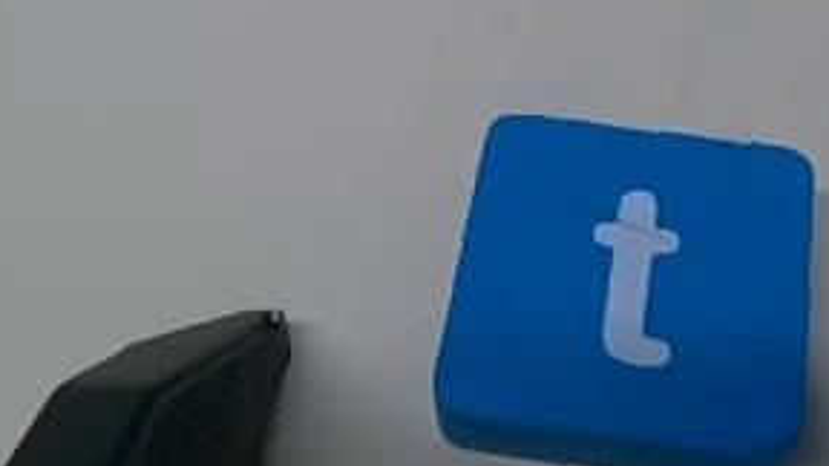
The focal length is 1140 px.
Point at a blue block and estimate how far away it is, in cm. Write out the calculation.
Position in the image: (628, 326)
Endpoints: (460, 272), (807, 325)
Apparent size = √((807 − 460)² + (325 − 272)²) = 351 px
True size ≈ 2.9 cm
Distance from the camera = focal length × true size ÷ apparent size = 1140 × 2.9 ÷ 351 = 9.4 cm
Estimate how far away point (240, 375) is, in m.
0.083
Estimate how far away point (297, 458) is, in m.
0.098
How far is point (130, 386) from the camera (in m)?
0.074
